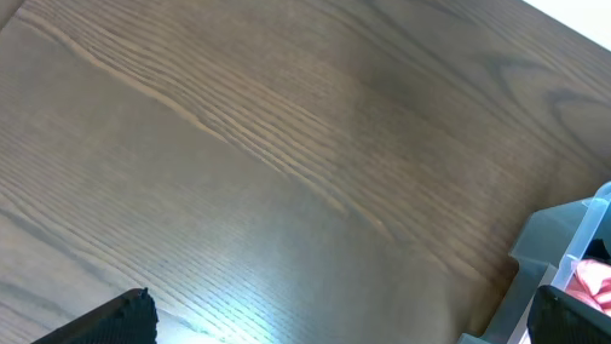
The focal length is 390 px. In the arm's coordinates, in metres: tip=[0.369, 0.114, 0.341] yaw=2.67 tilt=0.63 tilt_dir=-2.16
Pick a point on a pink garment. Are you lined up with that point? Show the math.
Pink garment: pixel (601, 285)
Spot straight below the gripper: (301, 251)
Error right in the picture ≈ 0.258 m
Error up in the picture ≈ -0.022 m
Picture right, in the arm's axes = (cos(yaw), sin(yaw)) = (cos(2.67), sin(2.67)) = (-0.891, 0.454)
Picture up, in the arm's axes = (-sin(yaw), cos(yaw)) = (-0.454, -0.891)
Move = error right × picture right + error up × picture up = 0.258 × (-0.891, 0.454) + (-0.022) × (-0.454, -0.891) = (-0.220, 0.137) m
Target = tip + move = (0.369, 0.114) + (-0.220, 0.137) = (0.149, 0.251) m
Length of the move = √((-0.220)² + 0.137²) = 0.259 m
Lined up (within 0.02 m)? 0.259 ≥ 0.02, so no
